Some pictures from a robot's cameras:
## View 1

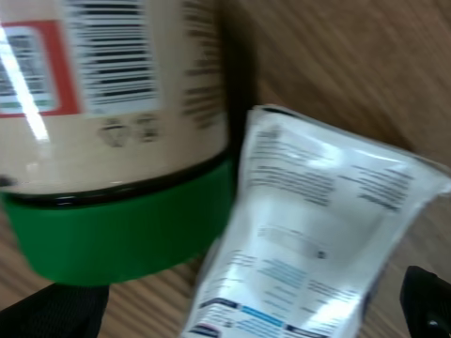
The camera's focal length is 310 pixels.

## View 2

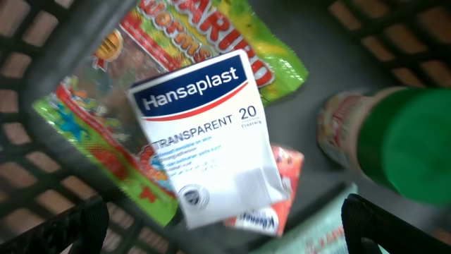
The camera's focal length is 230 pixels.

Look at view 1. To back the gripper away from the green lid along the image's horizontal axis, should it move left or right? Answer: right
